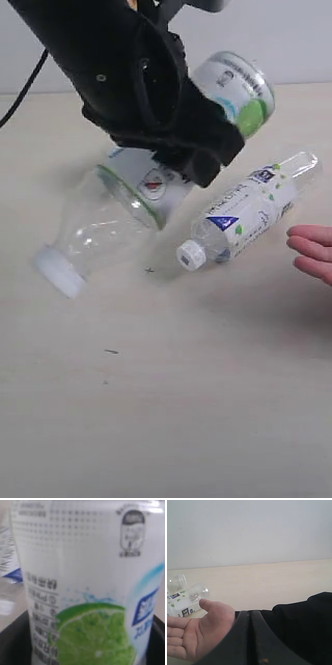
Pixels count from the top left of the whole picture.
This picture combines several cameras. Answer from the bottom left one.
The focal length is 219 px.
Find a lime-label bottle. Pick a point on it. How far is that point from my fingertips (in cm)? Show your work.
Where the fingertips would meet: at (91, 626), depth ~ 12.0 cm
Lime-label bottle: at (94, 560), depth ~ 6.7 cm
Ahead = object depth - fingertip depth = 6.7 - 12.0 = -5.3 cm
Right of the fingertips ~ 0.0 cm
Down from the fingertips ~ -3.4 cm
Distance = sqrt(ahead**2 + right**2 + down**2) = sqrt((-5.3)**2 + 0.0**2 + (-3.4)**2) = 6.3 cm
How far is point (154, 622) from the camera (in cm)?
10.1
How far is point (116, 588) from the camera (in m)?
0.071
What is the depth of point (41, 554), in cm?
7.2
